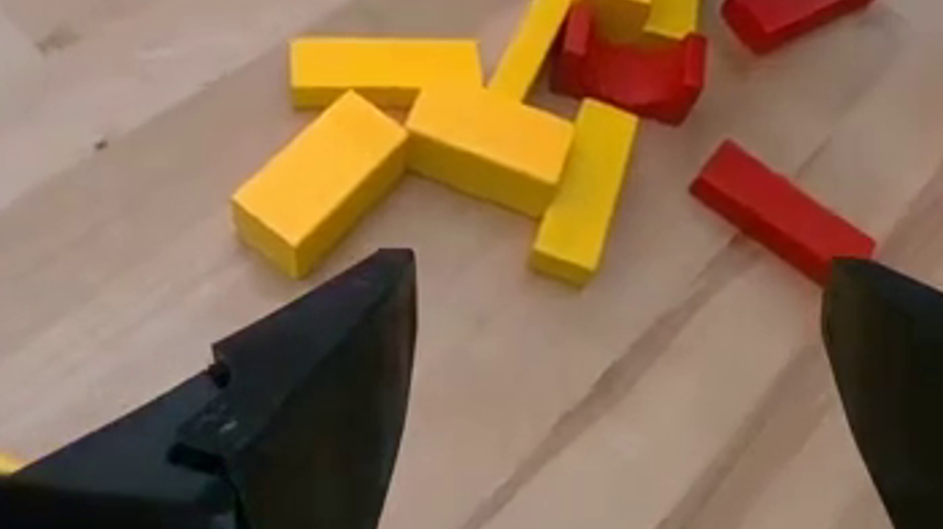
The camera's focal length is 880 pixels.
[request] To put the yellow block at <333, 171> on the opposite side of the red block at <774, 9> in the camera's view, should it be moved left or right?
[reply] right
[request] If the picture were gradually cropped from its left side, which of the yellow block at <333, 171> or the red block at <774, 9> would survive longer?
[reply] the red block
